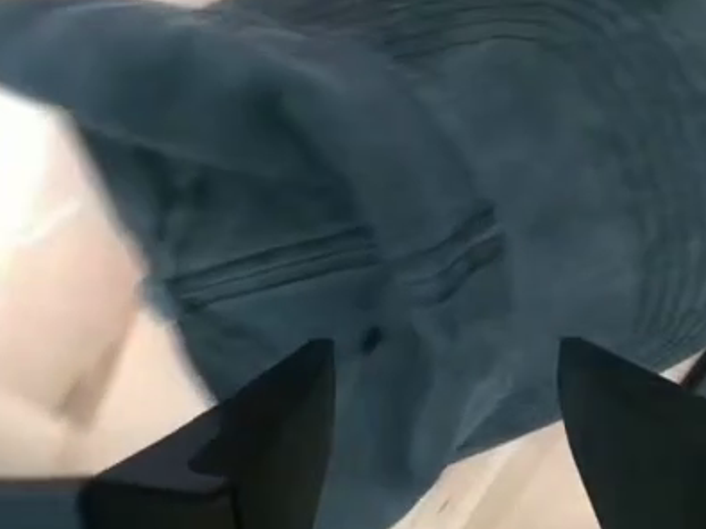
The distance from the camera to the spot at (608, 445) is 8.4 centimeters.
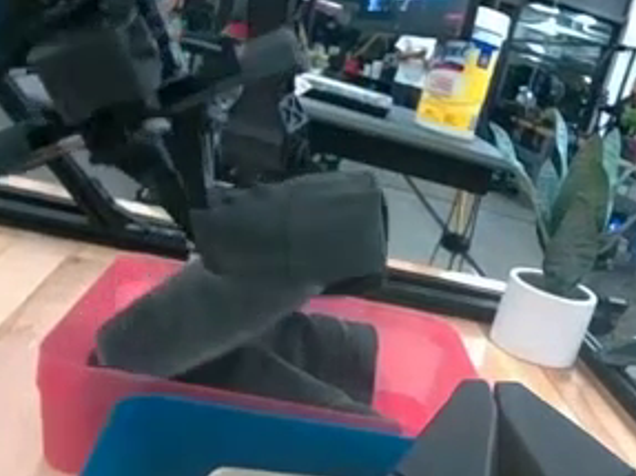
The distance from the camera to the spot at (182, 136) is 40.5 centimeters.
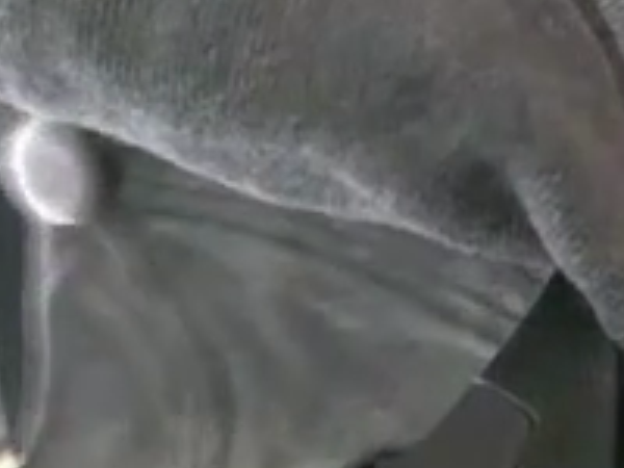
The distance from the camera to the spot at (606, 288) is 9.0 centimeters.
